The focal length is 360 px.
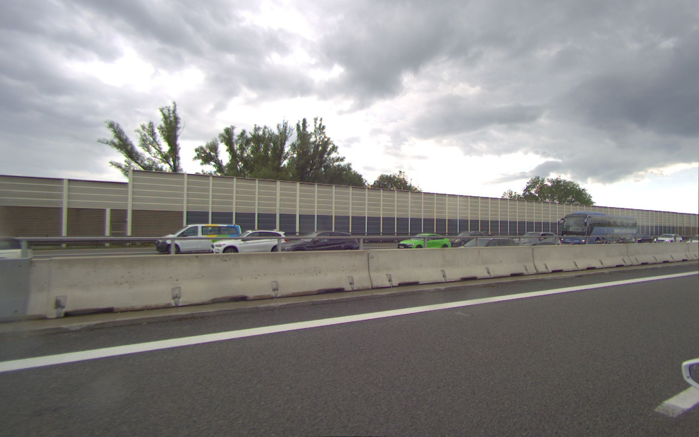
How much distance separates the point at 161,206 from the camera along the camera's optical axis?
29.1 metres

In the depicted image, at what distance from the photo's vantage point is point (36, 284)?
5.10 metres

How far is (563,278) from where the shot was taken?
32.3 feet

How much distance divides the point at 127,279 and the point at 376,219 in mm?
34908

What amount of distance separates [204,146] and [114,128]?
18702 mm

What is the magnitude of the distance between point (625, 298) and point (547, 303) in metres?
2.05

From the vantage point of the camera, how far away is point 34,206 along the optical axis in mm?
25309

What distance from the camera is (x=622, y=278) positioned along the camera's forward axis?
990 centimetres

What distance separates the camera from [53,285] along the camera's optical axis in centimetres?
519

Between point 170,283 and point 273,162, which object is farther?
point 273,162

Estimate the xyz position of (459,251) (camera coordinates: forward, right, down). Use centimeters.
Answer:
(946, 283, 77)

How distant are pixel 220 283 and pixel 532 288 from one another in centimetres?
662

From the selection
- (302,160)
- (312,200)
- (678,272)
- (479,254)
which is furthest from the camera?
(302,160)

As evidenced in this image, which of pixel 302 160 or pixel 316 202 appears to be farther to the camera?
pixel 302 160

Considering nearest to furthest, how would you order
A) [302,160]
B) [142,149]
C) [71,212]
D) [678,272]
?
[678,272] → [71,212] → [142,149] → [302,160]

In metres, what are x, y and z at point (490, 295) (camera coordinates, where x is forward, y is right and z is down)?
(7.28, 2.81, 1.45)

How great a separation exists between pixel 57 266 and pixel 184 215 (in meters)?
26.7

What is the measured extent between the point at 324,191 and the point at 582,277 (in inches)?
1125

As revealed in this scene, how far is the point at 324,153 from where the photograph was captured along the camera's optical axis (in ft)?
212

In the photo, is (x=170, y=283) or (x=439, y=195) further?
(x=439, y=195)

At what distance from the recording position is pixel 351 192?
1512 inches

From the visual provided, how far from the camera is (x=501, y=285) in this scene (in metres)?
8.45

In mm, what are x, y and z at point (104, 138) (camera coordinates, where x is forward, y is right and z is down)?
(41112, -28418, -9141)
